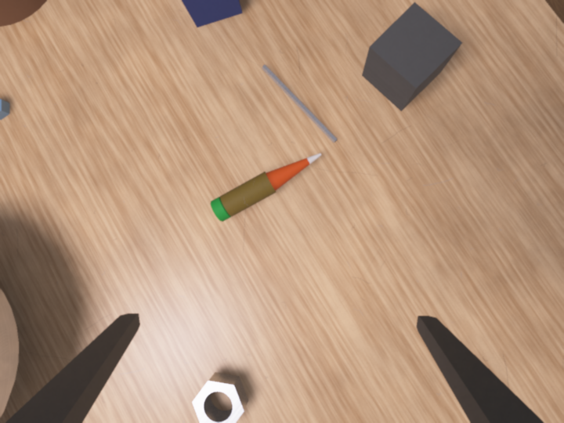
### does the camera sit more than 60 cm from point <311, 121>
No.

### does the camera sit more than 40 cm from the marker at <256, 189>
No.

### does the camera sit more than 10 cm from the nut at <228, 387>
Yes.

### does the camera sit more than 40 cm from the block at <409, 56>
No.

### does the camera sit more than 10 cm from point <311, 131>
Yes.

